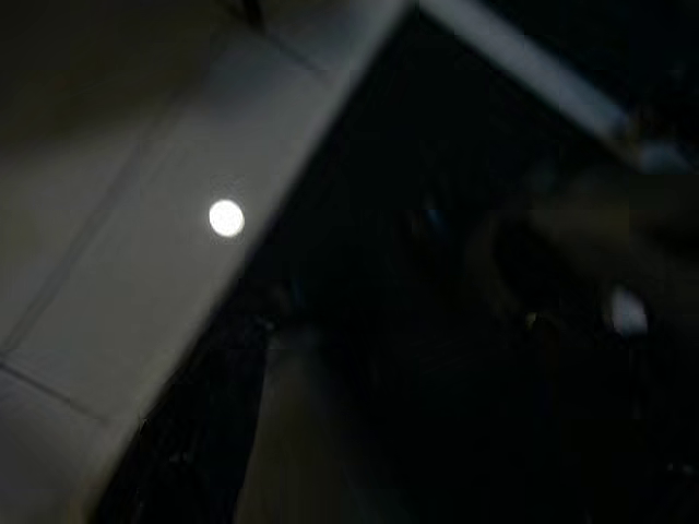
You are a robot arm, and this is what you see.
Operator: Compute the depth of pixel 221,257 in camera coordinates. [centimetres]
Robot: 65.7 cm
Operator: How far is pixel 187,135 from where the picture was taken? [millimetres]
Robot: 650 mm
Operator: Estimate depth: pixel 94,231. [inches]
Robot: 24.9 in
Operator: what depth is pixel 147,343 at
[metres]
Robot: 0.641 m
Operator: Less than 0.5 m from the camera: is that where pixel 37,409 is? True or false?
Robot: false
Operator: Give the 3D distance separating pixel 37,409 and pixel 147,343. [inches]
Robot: 6.8 in
